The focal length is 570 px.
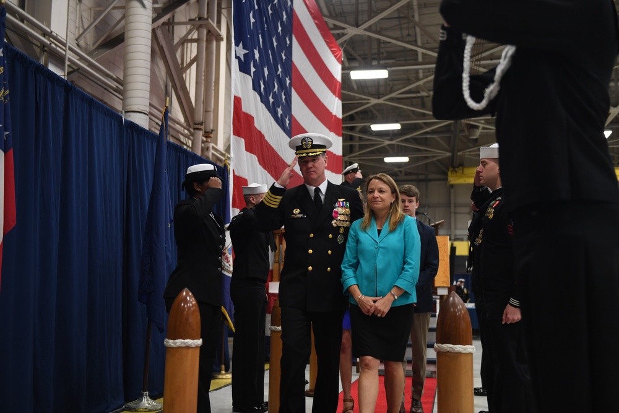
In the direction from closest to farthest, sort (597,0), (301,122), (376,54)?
1. (597,0)
2. (301,122)
3. (376,54)

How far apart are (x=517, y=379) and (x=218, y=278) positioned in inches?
70.1

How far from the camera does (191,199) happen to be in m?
3.49

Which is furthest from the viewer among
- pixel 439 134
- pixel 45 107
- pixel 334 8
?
pixel 439 134

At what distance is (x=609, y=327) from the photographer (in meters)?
1.09

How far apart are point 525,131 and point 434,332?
27.1ft

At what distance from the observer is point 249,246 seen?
13.9 ft

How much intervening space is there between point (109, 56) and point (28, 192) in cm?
394

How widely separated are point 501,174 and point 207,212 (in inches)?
93.0

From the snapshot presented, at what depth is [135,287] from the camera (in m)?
4.44

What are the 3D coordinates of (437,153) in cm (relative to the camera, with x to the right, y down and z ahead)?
(491, -205, 2175)

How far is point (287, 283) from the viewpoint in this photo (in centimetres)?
296

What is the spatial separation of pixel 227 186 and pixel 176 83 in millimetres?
2784

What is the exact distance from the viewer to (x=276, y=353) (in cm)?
337

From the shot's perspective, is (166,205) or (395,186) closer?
(395,186)

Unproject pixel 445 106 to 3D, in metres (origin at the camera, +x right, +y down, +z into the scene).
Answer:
(0.33, -0.24, 1.36)

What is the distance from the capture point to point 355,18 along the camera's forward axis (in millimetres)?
11914

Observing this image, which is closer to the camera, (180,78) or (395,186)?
(395,186)

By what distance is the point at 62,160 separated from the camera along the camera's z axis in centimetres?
376

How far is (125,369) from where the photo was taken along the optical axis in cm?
433

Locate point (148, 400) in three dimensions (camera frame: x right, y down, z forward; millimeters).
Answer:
(-1153, 1385, 4047)

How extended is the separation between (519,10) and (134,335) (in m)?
3.97
